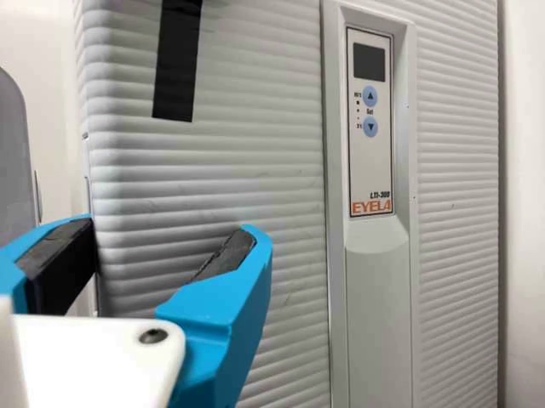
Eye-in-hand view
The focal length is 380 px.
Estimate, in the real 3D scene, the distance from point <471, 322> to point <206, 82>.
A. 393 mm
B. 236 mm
B
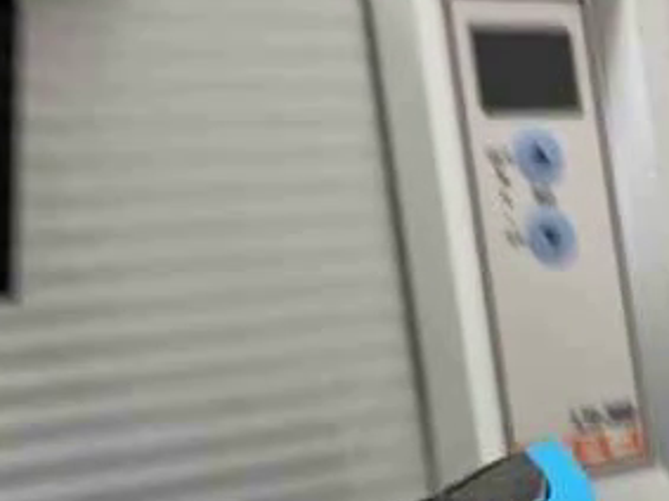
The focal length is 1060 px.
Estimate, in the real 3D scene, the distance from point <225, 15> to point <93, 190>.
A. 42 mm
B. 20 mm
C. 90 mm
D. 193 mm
A
